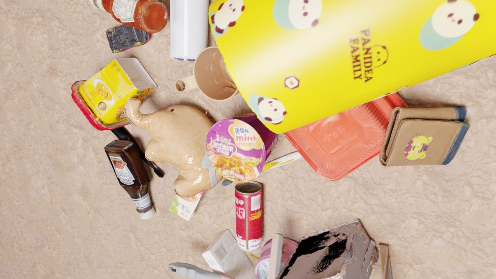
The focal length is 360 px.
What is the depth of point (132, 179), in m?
0.779
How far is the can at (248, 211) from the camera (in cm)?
70.3
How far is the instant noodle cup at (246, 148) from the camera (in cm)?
62.2
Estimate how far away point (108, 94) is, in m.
0.653
